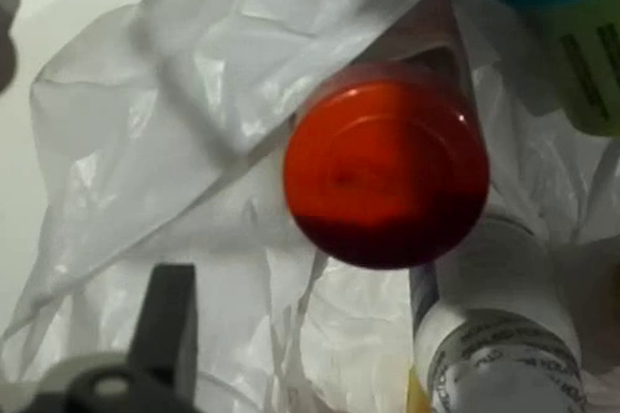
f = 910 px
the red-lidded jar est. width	0.040m
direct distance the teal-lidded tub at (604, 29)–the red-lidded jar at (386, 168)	0.089m
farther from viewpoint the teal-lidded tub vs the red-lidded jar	the teal-lidded tub
